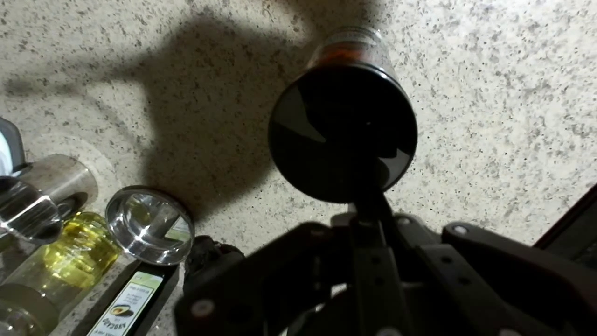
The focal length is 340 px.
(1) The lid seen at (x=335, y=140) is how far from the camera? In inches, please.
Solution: 6.9 in
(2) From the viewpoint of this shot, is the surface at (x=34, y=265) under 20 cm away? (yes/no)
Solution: no
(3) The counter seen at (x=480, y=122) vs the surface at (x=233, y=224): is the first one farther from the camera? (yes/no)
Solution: no
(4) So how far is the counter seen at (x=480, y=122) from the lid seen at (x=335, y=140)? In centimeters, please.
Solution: 27.0 cm
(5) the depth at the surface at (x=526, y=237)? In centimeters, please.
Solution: 43.3 cm
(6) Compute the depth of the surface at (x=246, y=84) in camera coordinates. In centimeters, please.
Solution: 39.3 cm
